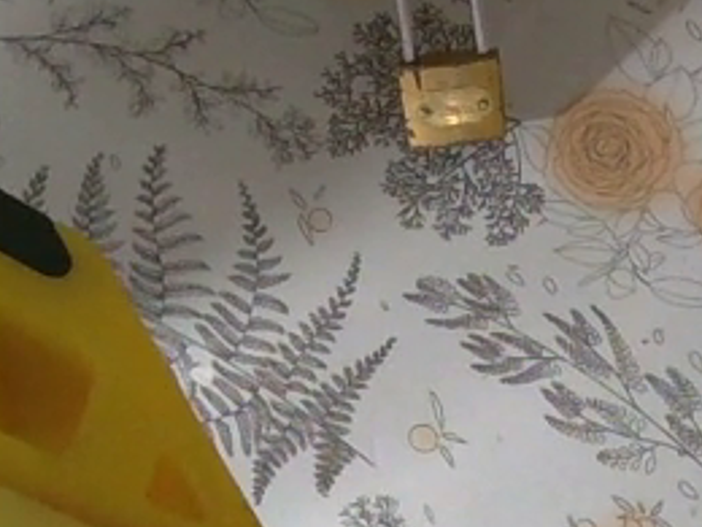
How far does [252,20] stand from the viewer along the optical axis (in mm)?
346

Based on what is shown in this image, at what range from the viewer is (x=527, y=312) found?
0.307 meters

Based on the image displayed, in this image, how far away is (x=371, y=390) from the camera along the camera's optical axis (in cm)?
30.6

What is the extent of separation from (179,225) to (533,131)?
0.368 feet

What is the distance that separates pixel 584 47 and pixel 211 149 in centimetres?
12.1

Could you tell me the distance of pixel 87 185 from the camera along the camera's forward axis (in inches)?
13.28

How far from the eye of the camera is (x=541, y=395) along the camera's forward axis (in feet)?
0.981

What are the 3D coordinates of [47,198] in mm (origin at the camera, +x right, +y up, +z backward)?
(-94, 20, -338)

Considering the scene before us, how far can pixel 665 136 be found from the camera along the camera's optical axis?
0.316 m

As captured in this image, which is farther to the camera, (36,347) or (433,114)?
(433,114)

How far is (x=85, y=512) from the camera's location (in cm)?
8.4

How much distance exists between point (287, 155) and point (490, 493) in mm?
120

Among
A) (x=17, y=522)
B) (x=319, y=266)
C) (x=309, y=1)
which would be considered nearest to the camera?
(x=17, y=522)

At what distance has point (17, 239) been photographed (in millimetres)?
94

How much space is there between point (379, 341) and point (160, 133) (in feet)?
0.319

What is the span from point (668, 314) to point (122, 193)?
0.558 feet

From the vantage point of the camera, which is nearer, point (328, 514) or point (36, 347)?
point (36, 347)

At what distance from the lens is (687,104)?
318 millimetres

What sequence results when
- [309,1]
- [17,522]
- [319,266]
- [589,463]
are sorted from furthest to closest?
1. [309,1]
2. [319,266]
3. [589,463]
4. [17,522]

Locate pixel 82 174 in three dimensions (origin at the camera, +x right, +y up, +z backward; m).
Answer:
(-0.083, 0.027, -0.339)

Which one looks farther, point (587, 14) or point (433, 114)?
point (587, 14)

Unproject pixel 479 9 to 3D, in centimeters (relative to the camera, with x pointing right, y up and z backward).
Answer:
(3.6, 7.1, -29.9)

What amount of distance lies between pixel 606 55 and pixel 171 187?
141mm
